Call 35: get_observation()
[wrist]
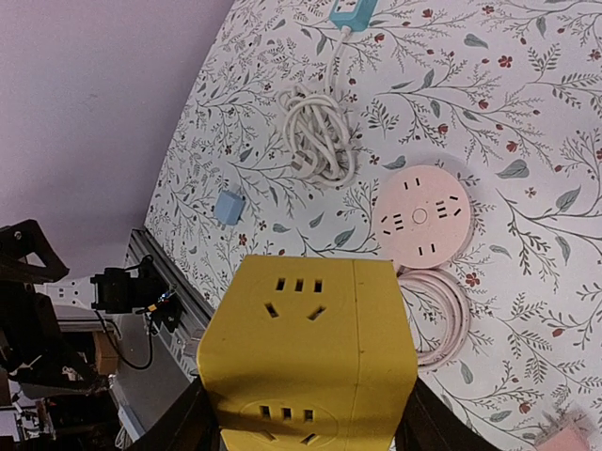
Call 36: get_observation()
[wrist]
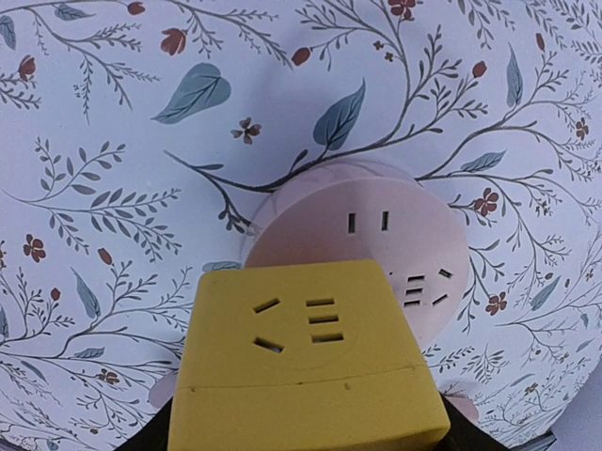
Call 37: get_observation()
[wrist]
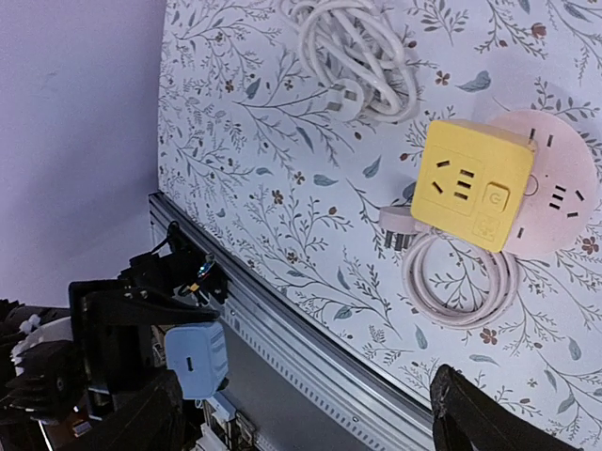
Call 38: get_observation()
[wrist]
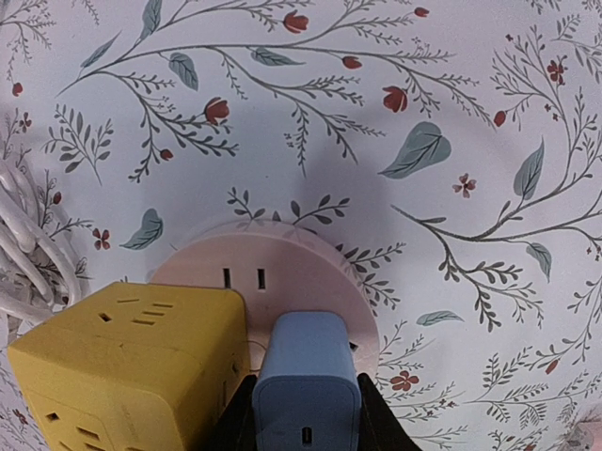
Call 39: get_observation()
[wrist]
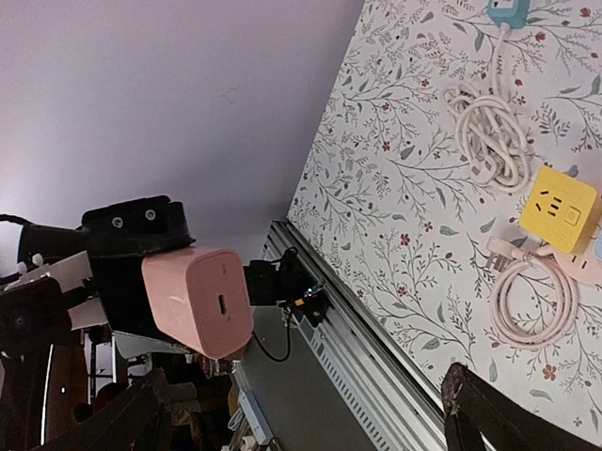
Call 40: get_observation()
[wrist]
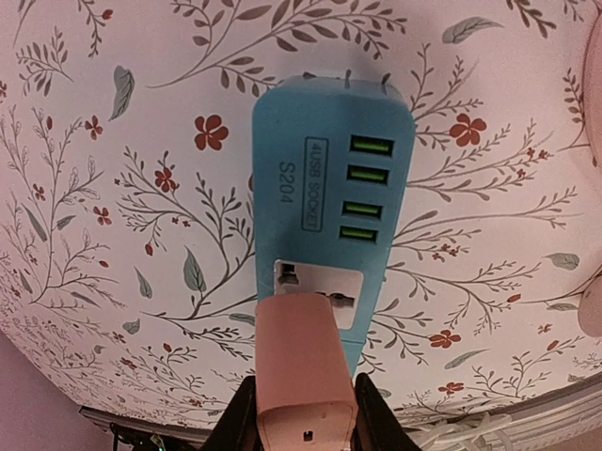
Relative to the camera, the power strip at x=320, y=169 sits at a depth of ninety-seven millimetres.
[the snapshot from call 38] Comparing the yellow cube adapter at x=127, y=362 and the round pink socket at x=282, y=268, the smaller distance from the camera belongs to the yellow cube adapter.
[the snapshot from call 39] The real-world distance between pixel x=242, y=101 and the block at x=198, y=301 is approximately six hundred twenty-nine millimetres.
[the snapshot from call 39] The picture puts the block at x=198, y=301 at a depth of one hundred ten millimetres.
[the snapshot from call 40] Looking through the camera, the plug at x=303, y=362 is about eighty millimetres away.
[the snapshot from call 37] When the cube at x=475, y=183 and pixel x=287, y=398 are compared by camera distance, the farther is pixel x=287, y=398.
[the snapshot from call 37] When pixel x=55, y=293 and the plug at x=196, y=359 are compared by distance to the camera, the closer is the plug at x=196, y=359.
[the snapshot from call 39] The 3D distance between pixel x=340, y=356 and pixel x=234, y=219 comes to four hundred twenty-four millimetres.
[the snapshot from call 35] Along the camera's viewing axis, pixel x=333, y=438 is eighty-five millimetres out.
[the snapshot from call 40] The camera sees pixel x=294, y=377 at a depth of seventy-six millimetres.
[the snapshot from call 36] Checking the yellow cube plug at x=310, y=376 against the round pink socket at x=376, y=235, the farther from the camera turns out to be the round pink socket.
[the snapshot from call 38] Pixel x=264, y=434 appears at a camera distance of seventy-two millimetres.
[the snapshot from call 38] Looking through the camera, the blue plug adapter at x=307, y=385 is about seventy-one millimetres away.
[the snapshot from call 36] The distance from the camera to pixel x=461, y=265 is one hundred eighteen millimetres.
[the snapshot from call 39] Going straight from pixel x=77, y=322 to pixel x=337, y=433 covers five hundred thirty-two millimetres.
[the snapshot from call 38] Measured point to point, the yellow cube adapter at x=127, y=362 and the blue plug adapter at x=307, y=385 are forty-three millimetres apart.
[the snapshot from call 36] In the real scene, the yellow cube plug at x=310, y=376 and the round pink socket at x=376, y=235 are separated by sixty-four millimetres, point to point.
